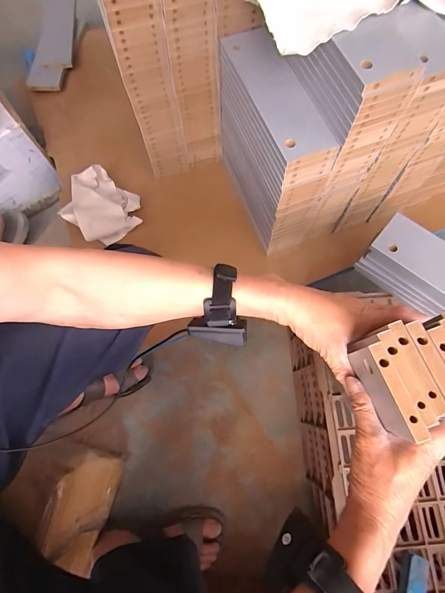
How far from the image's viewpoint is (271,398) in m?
0.735

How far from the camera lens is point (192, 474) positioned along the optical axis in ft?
2.341

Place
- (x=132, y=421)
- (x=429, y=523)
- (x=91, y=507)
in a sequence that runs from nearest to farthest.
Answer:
(x=429, y=523) < (x=91, y=507) < (x=132, y=421)

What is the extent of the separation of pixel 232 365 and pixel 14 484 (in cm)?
44.7

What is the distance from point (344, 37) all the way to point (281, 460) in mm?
747

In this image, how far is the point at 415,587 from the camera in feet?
1.315

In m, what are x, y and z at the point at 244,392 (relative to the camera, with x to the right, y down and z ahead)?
(0.054, 0.225, 0.751)

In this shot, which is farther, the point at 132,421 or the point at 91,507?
the point at 132,421

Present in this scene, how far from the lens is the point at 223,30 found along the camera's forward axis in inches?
20.48

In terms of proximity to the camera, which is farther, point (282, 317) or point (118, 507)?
point (118, 507)

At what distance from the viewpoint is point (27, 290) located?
282 mm

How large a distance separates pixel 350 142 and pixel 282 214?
0.503ft

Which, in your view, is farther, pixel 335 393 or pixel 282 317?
pixel 335 393

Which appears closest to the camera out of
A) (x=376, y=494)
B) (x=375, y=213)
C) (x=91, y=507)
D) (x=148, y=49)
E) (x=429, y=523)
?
(x=376, y=494)

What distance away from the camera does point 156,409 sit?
0.754 m

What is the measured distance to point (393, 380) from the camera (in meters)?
0.256

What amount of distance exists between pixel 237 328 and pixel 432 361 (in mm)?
197

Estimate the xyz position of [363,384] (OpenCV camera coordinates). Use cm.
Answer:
(15.3, 9.4, 33.6)

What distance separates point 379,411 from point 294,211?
35.4 centimetres

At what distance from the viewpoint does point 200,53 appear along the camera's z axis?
0.526 metres

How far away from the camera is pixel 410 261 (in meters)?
0.484

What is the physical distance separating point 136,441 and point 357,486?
0.564 metres

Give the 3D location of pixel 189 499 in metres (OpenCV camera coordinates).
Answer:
(-0.070, 0.443, 0.702)
